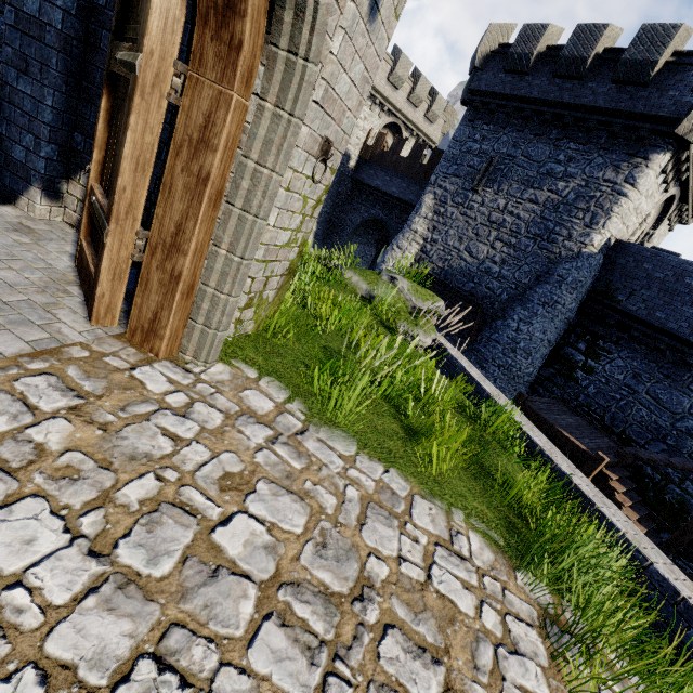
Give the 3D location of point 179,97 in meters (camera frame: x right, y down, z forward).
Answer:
(-1.18, -1.76, 2.45)

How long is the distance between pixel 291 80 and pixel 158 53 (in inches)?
34.8

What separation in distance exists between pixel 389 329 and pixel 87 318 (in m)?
5.35

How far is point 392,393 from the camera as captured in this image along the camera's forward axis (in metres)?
4.73

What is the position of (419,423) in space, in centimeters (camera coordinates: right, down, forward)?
(87, 92, 412)

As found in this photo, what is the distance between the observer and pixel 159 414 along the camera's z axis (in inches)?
101

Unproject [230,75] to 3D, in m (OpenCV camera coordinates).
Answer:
(-0.77, -1.80, 2.29)

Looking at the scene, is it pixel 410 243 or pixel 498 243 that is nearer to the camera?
pixel 498 243

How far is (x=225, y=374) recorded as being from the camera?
335cm

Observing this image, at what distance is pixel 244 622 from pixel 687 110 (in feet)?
63.0

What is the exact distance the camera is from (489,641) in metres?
2.20

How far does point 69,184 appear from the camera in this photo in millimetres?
4426

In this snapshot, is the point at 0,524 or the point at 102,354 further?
the point at 102,354

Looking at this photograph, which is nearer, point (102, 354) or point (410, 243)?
point (102, 354)

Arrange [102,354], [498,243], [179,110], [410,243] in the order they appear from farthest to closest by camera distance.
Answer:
[410,243]
[498,243]
[102,354]
[179,110]

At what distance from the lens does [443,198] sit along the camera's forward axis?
19.5 meters

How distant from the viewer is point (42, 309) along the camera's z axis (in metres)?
2.96

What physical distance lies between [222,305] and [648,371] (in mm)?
17417

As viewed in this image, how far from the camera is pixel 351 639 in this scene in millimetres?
1847

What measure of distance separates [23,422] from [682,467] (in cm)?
1528

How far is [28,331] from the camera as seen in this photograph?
2.67 meters

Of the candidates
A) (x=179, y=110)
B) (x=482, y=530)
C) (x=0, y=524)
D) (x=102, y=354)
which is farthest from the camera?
(x=482, y=530)

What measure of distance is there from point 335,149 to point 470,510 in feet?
12.8
